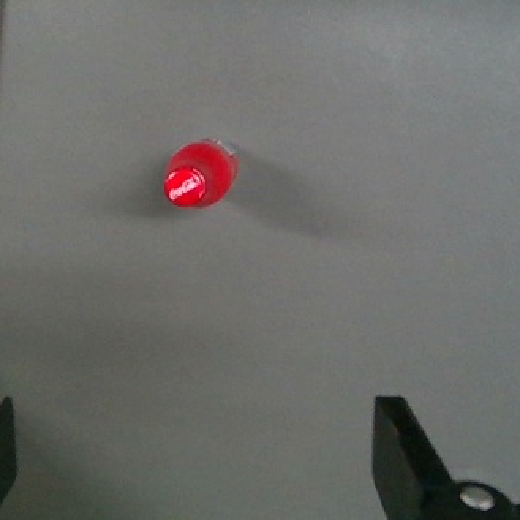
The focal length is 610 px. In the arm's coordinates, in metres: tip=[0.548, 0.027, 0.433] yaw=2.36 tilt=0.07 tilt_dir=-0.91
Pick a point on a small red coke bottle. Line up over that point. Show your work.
Small red coke bottle: pixel (203, 169)
Going straight down, the gripper lands at: (248, 198)
Gap right in the picture ≈ -0.027 m
Gap up in the picture ≈ 0.040 m
Picture right, in the arm's axes = (cos(yaw), sin(yaw)) = (cos(2.36), sin(2.36)) = (-0.710, 0.704)
Picture up, in the arm's axes = (-sin(yaw), cos(yaw)) = (-0.704, -0.710)
Move = gap right * picture right + gap up * picture up = -0.027 * (-0.710, 0.704) + 0.040 * (-0.704, -0.710) = (-0.009, -0.047) m
Target = tip + move = (0.548, 0.027) + (-0.009, -0.047) = (0.539, -0.020) m
Distance to move = sqrt((-0.009)^2 + (-0.047)^2) = 0.048 m
Lined up to begin with (within 0.02 m)? 0.048 >= 0.02, so no
